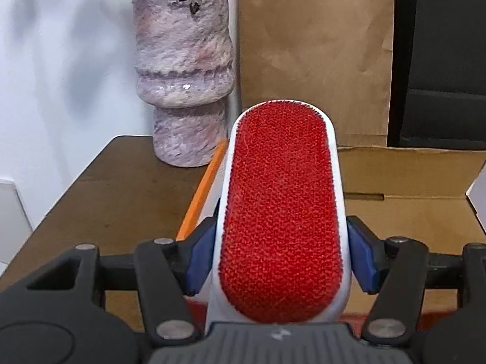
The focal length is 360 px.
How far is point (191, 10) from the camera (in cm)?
38.0
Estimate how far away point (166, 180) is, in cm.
45.3
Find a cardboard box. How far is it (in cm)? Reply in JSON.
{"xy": [447, 200], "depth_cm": 41.9}
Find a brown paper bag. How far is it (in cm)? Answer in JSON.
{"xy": [315, 30], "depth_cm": 44.3}
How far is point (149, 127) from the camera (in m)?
0.59
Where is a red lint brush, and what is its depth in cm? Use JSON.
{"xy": [280, 268], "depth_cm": 12.0}
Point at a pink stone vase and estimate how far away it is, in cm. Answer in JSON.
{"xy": [186, 78], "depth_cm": 41.7}
